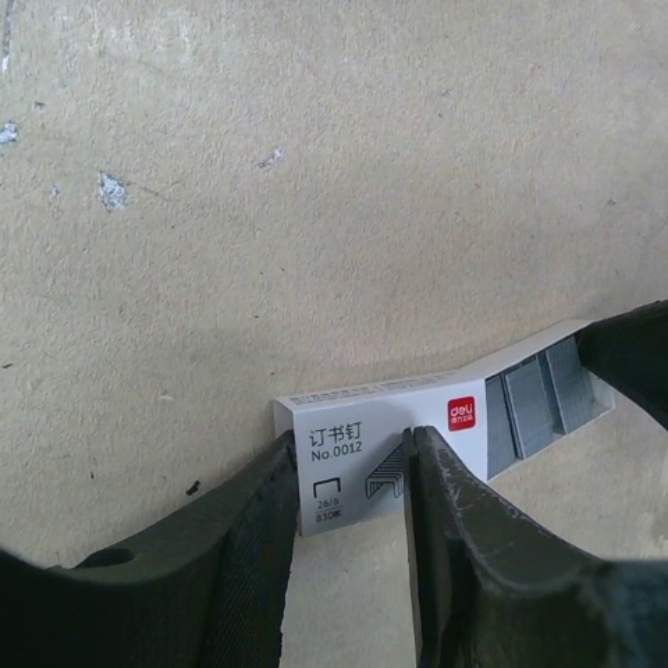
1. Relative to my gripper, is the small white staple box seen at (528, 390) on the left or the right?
I'm going with right.
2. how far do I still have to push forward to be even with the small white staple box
The small white staple box is 0.022 m ahead.
